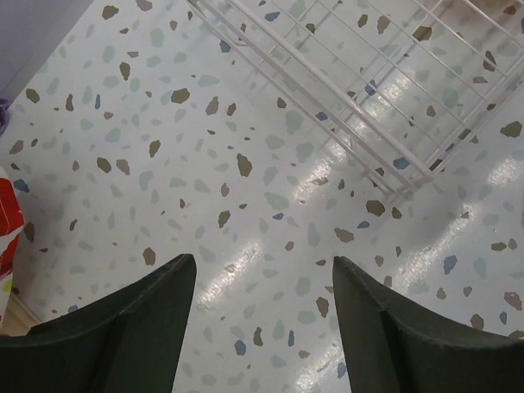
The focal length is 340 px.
> How far should you strafe to line up with the dish rack at (400, 76)?
right: 0.127 m
> Going 0.5 m along the direction the fingers point: short of the dish rack at (400, 76) still? (Y/N)
N
